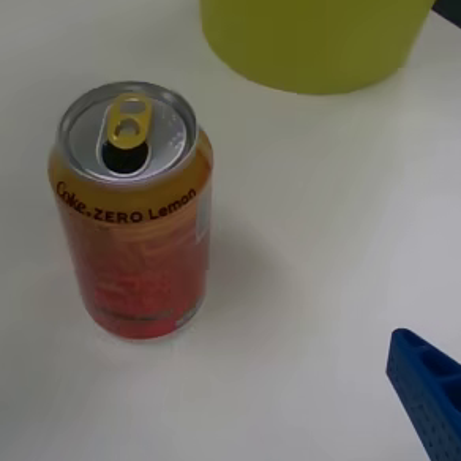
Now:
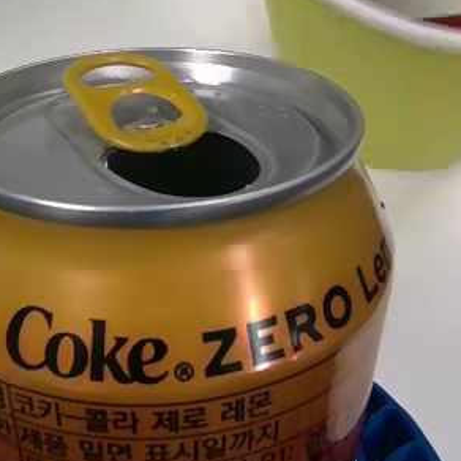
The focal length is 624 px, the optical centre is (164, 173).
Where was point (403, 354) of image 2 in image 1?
[337, 240]
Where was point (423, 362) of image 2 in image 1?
[359, 247]
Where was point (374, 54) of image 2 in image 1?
out of view
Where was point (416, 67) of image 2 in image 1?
out of view
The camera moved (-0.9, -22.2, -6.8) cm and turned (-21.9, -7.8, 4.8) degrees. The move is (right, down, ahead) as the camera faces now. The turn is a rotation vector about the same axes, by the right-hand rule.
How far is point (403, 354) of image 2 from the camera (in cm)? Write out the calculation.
Same point in image 1: (337, 240)
Lens distortion: small
Without the rotation = (337, 240) rotated by (21.9, 7.8, -4.8) degrees = (437, -26)
Parallax in y = -26 − 354 = -380 px
Pixels from centre = -26 − 173 = -199 px
Depth = (focal length × move down − pixels from centre × move ahead) ÷ parallax = (624 × (-22.2) − (-199) × (-6.8)) ÷ (-380) = (-13852.8 − 1353.2) ÷ (-380) = -15206 ÷ (-380) = 40.0 cm
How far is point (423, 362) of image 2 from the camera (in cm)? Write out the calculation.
Same point in image 1: (359, 247)
Lens distortion: small
Without the rotation = (359, 247) rotated by (21.9, 7.8, -4.8) degrees = (462, -21)
Parallax in y = -21 − 362 = -383 px
Pixels from centre = -21 − 173 = -194 px
Depth = (focal length × move down − pixels from centre × move ahead) ÷ parallax = (624 × (-22.2) − (-194) × (-6.8)) ÷ (-383) = (-13852.8 − 1319.2) ÷ (-383) = -15172 ÷ (-383) = 39.6 cm
